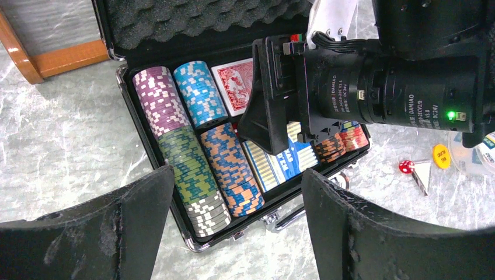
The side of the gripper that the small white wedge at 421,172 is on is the right.
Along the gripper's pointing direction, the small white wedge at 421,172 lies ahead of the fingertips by 6.5 inches.
